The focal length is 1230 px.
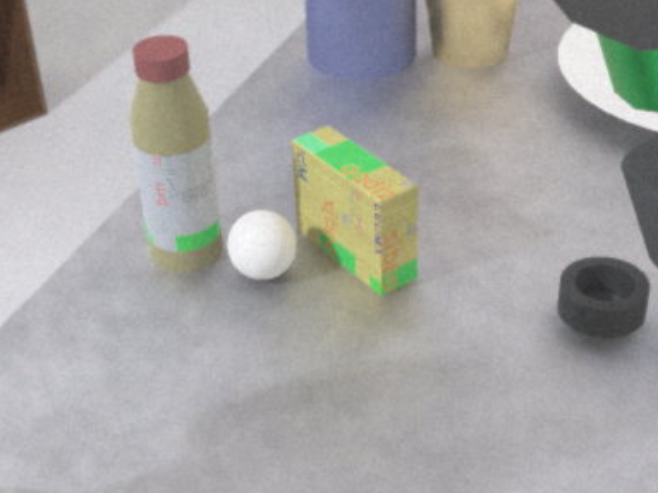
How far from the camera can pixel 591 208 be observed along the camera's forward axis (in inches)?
29.93

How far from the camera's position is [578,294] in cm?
66.4

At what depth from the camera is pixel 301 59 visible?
93.0 cm

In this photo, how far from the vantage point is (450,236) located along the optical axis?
74.3 cm

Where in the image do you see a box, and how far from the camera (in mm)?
(356, 208), 683 mm

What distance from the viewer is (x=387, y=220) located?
0.671 meters

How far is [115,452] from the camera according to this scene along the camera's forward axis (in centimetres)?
60.7

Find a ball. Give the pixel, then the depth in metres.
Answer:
(261, 244), 0.689 metres

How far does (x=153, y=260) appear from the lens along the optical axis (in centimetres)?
73.1

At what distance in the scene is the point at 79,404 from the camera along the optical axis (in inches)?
25.03
